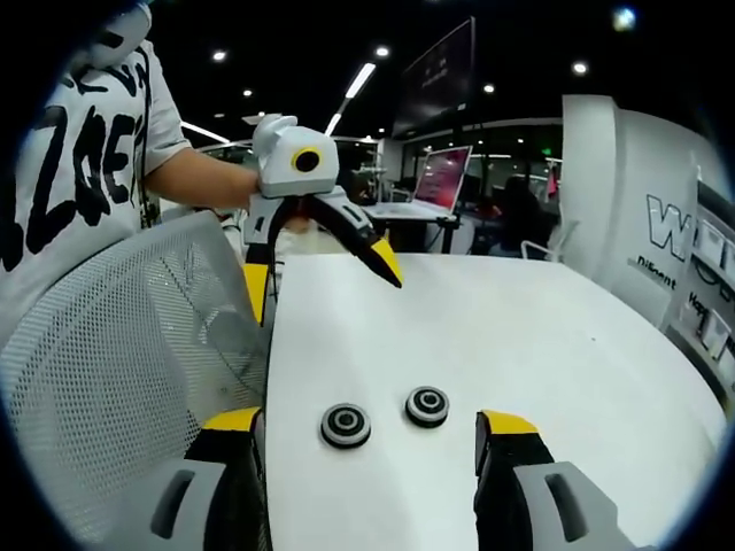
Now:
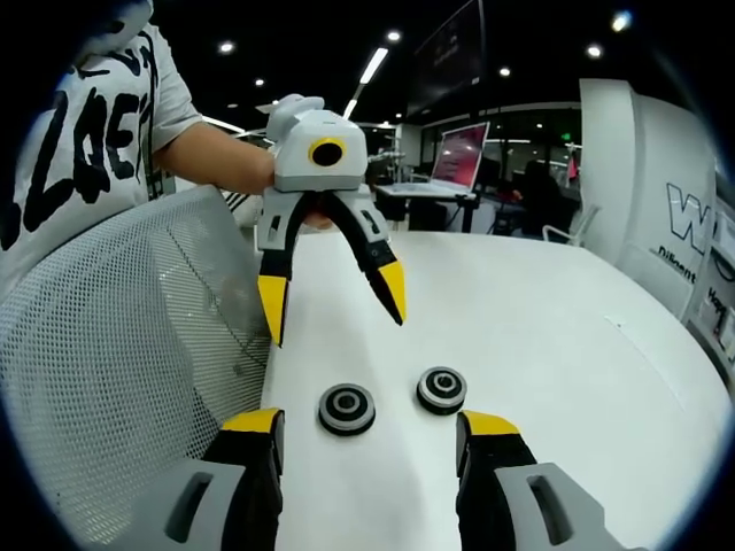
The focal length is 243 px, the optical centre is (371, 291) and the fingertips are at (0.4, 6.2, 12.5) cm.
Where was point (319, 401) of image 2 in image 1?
[321, 419]
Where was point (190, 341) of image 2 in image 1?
[186, 365]
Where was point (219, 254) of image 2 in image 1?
[212, 282]
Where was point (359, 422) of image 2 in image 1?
[357, 437]
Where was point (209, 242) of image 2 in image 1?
[203, 271]
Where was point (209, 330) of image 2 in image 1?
[203, 354]
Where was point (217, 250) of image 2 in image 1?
[210, 279]
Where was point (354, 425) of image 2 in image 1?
[353, 439]
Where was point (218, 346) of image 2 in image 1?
[212, 368]
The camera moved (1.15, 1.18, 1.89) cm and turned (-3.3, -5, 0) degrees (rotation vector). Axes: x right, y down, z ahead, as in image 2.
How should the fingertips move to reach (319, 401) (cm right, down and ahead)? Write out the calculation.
In image 1: (321, 419)
Lens distortion: too large to triangulate
Depth ≈ 17.0 cm
Right of the camera ≈ -4.0 cm
Down from the camera ≈ 8.4 cm
From the fingertips = (right, down, depth) − fingertips = (-4.0, 8.4, 17.0) − (0.4, 6.2, 12.5) = (-4.4, 2.2, 4.5) cm
If I closed now, would that point be between the fingertips? no
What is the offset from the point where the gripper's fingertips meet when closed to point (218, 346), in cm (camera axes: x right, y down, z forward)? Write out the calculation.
In image 1: (212, 368)
Lens distortion: too large to triangulate
Depth ≈ 19.4 cm
Right of the camera ≈ -14.5 cm
Down from the camera ≈ 5.2 cm
From the fingertips = (right, down, depth) − fingertips = (-14.5, 5.2, 19.4) − (0.4, 6.2, 12.5) = (-14.9, -1.0, 6.9) cm
If I closed now, would that point be between the fingertips? no
